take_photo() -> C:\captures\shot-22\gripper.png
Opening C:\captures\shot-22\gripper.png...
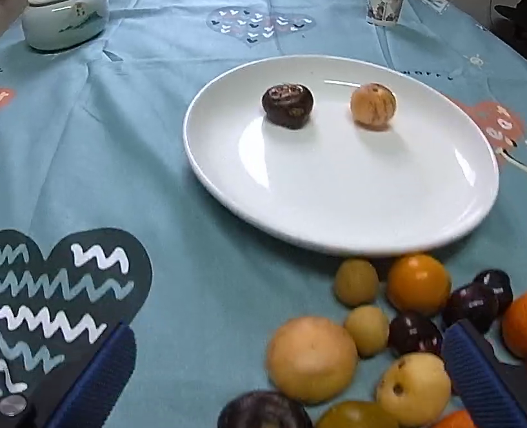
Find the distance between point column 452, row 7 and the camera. ~26 inches.
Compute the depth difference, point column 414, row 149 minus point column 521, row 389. ~10 inches.
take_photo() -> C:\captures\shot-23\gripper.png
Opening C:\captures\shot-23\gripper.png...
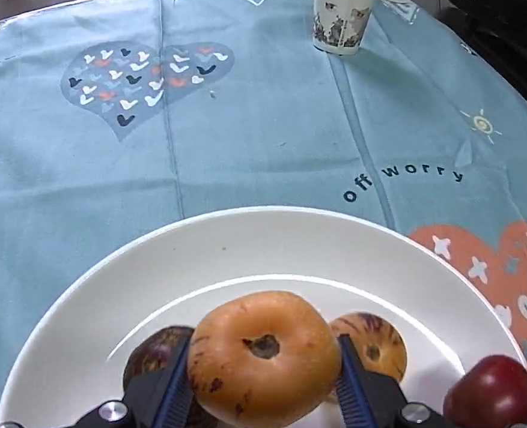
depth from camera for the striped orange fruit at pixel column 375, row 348 ~5 inches.
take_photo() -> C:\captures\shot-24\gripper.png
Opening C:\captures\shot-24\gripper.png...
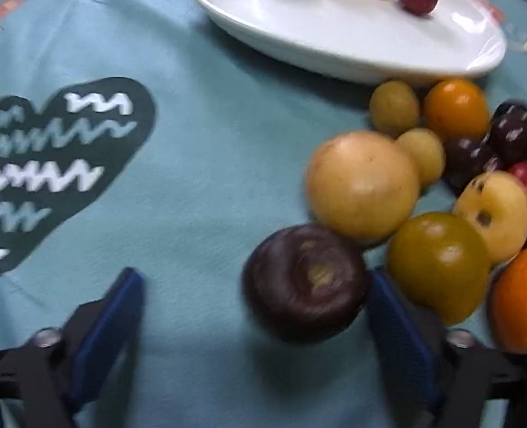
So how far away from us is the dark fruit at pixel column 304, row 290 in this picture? ~4 inches.
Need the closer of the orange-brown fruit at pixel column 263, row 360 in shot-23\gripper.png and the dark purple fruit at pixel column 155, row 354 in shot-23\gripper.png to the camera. The orange-brown fruit.
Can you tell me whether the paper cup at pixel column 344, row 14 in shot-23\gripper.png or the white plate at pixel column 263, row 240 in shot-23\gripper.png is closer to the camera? The white plate.
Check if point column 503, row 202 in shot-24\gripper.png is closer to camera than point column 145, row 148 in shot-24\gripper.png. Yep.
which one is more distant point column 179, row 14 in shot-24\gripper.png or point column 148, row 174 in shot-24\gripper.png Point column 179, row 14 in shot-24\gripper.png.
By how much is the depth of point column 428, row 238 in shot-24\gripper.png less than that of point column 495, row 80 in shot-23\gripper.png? 11 inches.
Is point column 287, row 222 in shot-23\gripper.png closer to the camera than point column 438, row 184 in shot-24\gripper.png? Nope.
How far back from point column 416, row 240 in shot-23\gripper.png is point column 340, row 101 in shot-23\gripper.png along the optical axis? ~3 inches.
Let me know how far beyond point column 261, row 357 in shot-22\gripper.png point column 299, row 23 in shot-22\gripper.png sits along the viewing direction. ~14 inches.
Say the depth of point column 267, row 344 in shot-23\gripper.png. ~4 inches.
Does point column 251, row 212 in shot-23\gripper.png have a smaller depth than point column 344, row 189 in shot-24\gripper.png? Nope.
